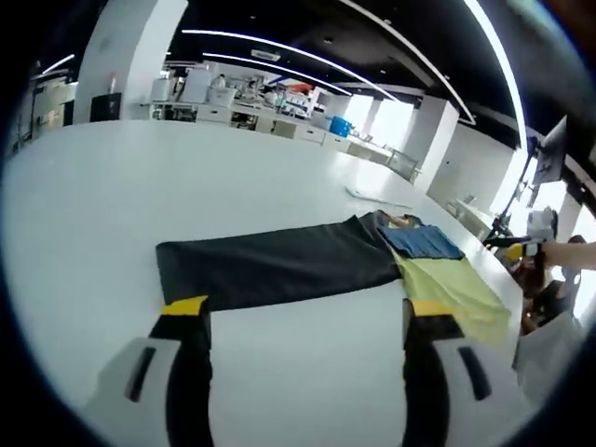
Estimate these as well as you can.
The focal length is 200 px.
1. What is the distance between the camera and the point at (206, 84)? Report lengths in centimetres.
156.8cm
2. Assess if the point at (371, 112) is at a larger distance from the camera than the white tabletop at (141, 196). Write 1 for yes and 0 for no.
1
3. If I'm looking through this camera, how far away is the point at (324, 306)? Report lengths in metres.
0.193m
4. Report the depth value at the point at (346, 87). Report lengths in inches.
233.6in
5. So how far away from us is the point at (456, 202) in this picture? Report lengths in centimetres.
204.9cm
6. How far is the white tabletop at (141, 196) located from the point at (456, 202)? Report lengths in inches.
115.6in
